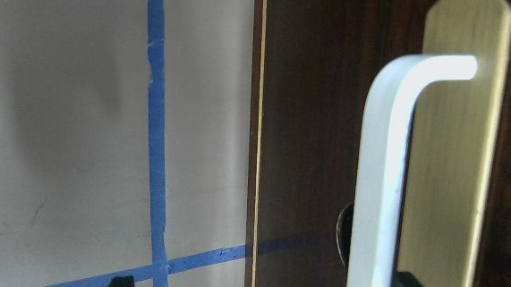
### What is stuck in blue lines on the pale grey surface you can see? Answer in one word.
Tape

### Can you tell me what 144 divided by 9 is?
It's 16

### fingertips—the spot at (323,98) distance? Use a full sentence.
From the fingertips, the distance to the spot at (323,98) comes to 96 mm.

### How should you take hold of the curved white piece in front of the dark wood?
Close your gripper firmly around its long straight part and pull gently.

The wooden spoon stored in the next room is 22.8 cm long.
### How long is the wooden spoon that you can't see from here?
22.8 cm

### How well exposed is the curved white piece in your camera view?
It is very bright and looks washed out in places, especially along its lower part.

